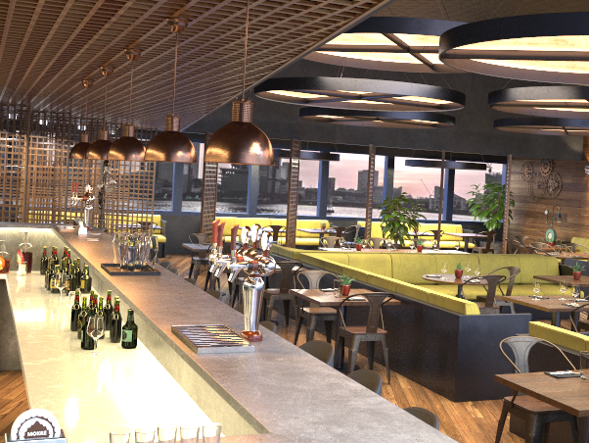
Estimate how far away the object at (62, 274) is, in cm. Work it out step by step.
Endpoints: (63, 260), (61, 292)
True size ≈ 26.7 cm
Apparent size = √((63 - 61)² + (292 - 260)²) = 32 px
Focal length ≈ 870 px
Distance = focal length × true size / apparent size = 870 × 26.7 / 32 = 725.9 cm
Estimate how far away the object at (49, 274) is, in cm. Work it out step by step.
Endpoints: (51, 258), (47, 290)
True size ≈ 27.0 cm
Apparent size = √((51 - 47)² + (290 - 258)²) = 32 px
Distance = focal length × true size / apparent size = 870 × 27.0 / 32 = 734.1 cm
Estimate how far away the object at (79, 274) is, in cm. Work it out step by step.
Endpoints: (78, 257), (79, 288)
True size ≈ 25.7 cm
Apparent size = √((79 - 78)² + (288 - 257)²) = 31 px
Distance = focal length × true size / apparent size = 870 × 25.7 / 31 = 721.3 cm
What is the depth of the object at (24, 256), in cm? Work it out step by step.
Endpoints: (24, 233), (24, 272)
True size ≈ 37.0 cm
Apparent size = 272 - 233 = 39 px
Distance = focal length × true size / apparent size = 870 × 37.0 / 39 = 825.4 cm
